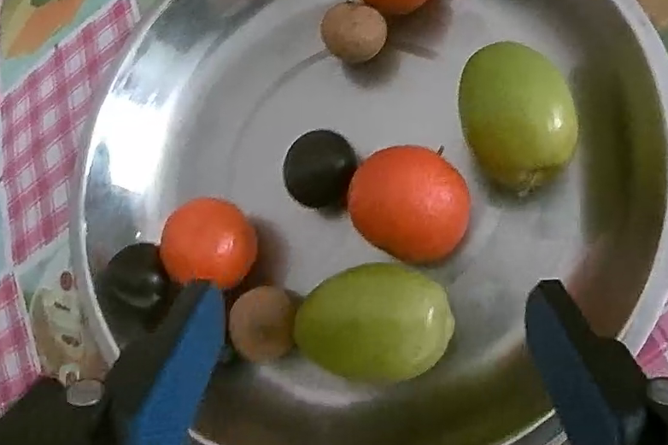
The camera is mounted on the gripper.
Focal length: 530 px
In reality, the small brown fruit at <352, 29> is 2.6 centimetres wide.
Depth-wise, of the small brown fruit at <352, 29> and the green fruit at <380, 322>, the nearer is the green fruit.
